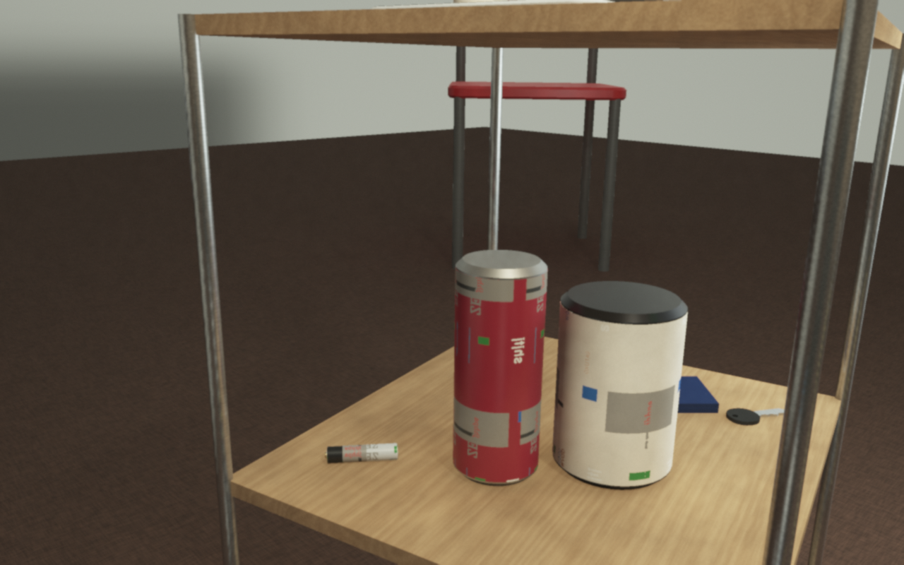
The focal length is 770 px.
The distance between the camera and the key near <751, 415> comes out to fifty-five centimetres.
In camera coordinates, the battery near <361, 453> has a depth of forty-eight centimetres.
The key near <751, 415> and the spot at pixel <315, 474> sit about thirty-one centimetres from each other.
